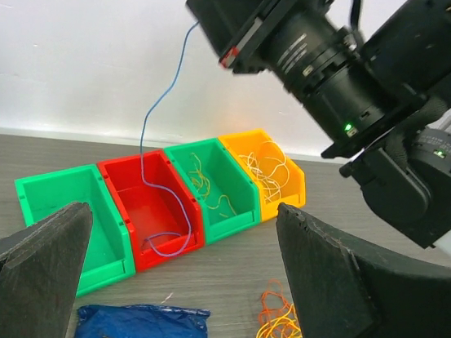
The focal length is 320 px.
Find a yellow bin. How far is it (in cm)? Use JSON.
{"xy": [280, 180], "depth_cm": 65.2}
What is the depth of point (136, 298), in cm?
45.9
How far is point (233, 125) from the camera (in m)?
0.724
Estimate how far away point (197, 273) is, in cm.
51.0
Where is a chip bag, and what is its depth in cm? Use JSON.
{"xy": [130, 335], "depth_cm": 39.3}
